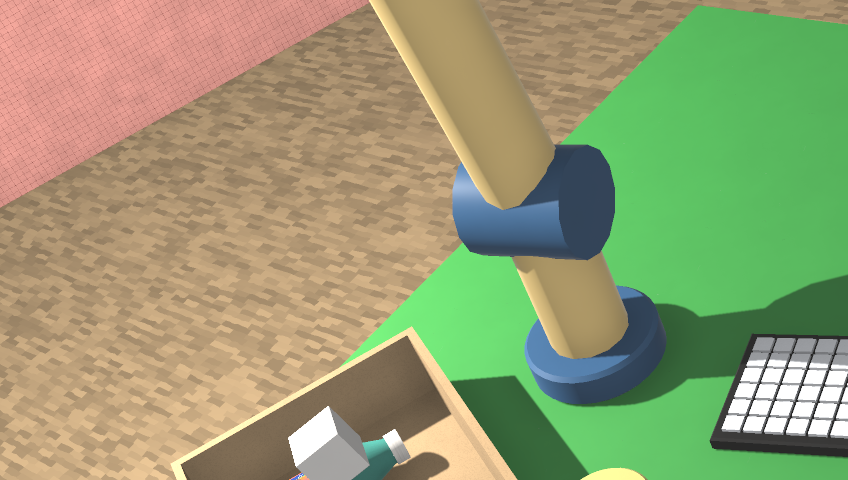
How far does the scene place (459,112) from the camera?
139.0 centimetres

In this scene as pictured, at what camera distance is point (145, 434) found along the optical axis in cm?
339.2

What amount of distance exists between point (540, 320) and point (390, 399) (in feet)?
0.582

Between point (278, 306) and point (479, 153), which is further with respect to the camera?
point (278, 306)

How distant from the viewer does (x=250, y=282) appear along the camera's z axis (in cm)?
366.9

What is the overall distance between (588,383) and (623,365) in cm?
3.5

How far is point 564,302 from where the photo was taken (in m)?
1.525

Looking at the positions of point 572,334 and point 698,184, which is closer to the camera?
point 572,334

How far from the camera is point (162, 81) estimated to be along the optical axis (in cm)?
436.0

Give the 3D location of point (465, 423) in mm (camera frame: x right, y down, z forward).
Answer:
(37, 162, 1512)

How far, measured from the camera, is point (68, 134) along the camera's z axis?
4.333 m

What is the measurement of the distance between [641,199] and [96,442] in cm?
192.7

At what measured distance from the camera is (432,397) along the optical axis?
1.653 metres

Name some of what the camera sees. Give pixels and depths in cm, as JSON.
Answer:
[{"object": "cube", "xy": [328, 448], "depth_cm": 149.7}]

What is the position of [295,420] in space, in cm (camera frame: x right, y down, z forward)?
(-12.1, 17.0, 162.2)

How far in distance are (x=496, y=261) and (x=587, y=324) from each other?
0.262 meters

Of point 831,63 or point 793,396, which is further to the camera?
point 831,63

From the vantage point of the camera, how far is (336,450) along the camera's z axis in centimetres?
150.0
